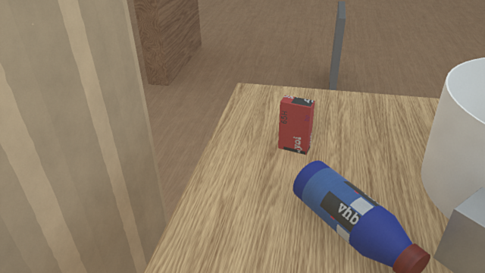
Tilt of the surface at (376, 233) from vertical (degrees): 47
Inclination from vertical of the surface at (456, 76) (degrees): 0
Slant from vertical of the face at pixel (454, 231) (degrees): 0
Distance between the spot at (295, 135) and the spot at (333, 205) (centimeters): 13
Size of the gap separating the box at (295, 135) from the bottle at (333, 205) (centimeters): 6
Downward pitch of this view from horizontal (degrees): 34
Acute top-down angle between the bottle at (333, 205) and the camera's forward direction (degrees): 32
